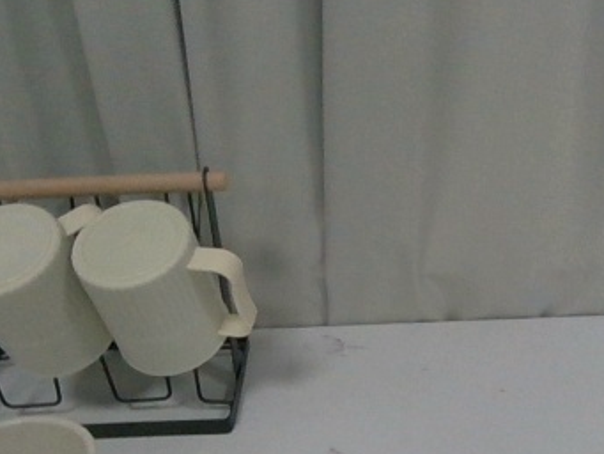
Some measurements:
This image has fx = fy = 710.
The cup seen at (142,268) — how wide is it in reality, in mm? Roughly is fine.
Around 87 mm.

